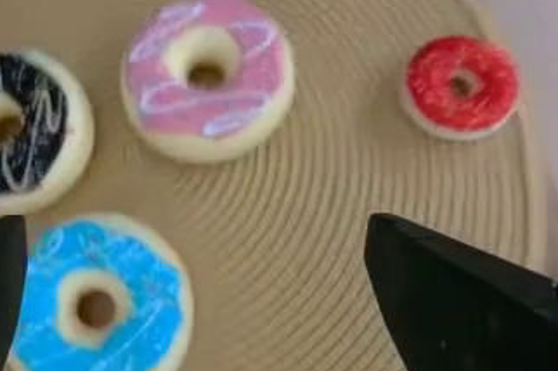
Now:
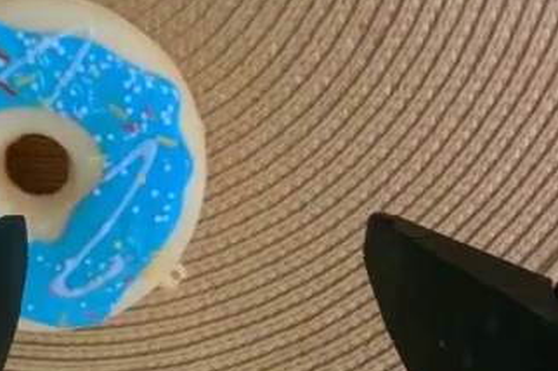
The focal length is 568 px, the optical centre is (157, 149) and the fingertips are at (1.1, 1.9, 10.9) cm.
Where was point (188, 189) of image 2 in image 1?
[177, 333]
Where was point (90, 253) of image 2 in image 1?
[113, 360]
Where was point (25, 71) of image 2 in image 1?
[103, 250]
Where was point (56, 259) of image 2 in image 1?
[93, 359]
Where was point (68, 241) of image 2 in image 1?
[102, 352]
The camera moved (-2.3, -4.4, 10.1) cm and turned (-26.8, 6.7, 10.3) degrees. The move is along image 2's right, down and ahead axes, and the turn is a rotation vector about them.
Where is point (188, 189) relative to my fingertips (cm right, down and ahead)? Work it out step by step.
In image 1: (177, 333)
Lens distortion: small
Corrected for the turn = (177, 333) rotated by (26.8, -6.7, -10.3) degrees = (118, 61)
Shift in y = 61 - 189 = -128 px
Pixels from centre = 61 - 149 = -88 px
Depth = (focal length · move down - pixels from centre · move ahead) / shift = (568 · (-4.4) - (-88) · 10.1) / (-128) = (-2499.2 - (-888.8)) / (-128) = -1610.4 / (-128) = 12.6 cm
Right of the camera = (x - centre x) · depth / focal length = (188 - 157) · 12.6 / 568 = 0.7 cm
Down from the camera = (y - centre y) · depth / focal length = (189 - 149) · 12.6 / 568 = 0.9 cm
From the fingertips = (right, down, depth) - fingertips = (0.7, 0.9, 12.6) - (1.1, 1.9, 10.9) = (-0.4, -1.0, 1.7) cm
Between the fingers? no
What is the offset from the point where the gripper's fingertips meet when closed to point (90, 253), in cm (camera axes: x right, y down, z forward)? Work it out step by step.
In image 1: (113, 360)
Lens distortion: small
Corrected for the turn = (113, 360) rotated by (26.8, -6.7, -10.3) degrees = (63, 97)
Shift in y = 97 - 253 = -156 px
Pixels from centre = 97 - 149 = -52 px
Depth = (focal length · move down - pixels from centre · move ahead) / shift = (568 · (-4.4) - (-52) · 10.1) / (-156) = (-2499.2 - (-525.2)) / (-156) = -1974 / (-156) = 12.7 cm
Right of the camera = (x - centre x) · depth / focal length = (90 - 157) · 12.7 / 568 = -1.5 cm
Down from the camera = (y - centre y) · depth / focal length = (253 - 149) · 12.7 / 568 = 2.3 cm
From the fingertips = (right, down, depth) - fingertips = (-1.5, 2.3, 12.7) - (1.1, 1.9, 10.9) = (-2.6, 0.4, 1.8) cm
Between the fingers? maybe
